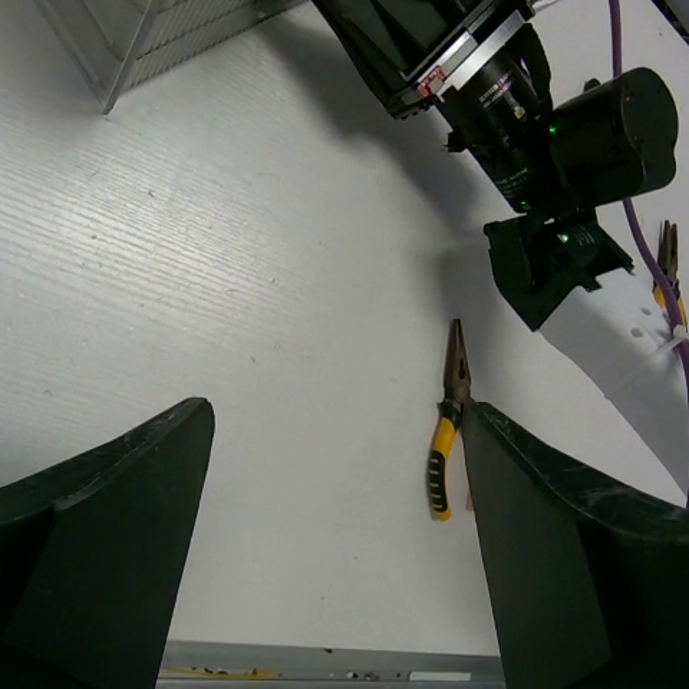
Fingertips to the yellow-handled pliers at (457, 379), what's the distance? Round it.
approx. 33 centimetres

